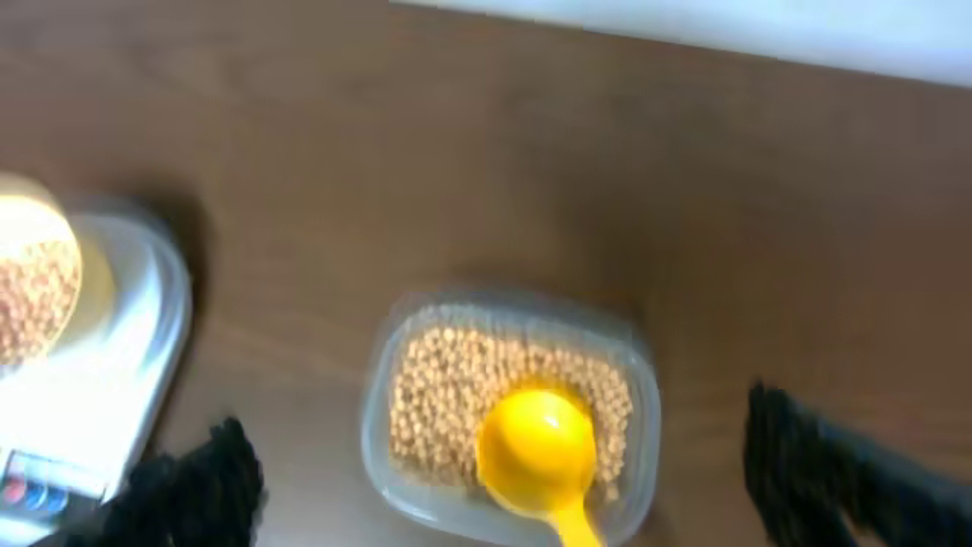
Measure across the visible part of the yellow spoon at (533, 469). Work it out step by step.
Actual size ≈ 6.4 cm
Endpoints: (477, 473), (594, 466)
Apparent size = sqrt((594 - 477)^2 + (473 - 466)^2) = 117 px
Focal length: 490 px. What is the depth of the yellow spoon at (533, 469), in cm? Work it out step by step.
Depth = focal length * actual size / apparent size = 490 * 6.4 / 117 = 26.8 cm
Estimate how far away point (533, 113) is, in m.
0.418
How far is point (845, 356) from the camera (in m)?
0.358
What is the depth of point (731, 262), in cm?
37.9
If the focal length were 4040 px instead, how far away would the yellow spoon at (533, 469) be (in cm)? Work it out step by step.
Depth = focal length * actual size / apparent size = 4040 * 6.4 / 117 = 221.0 cm
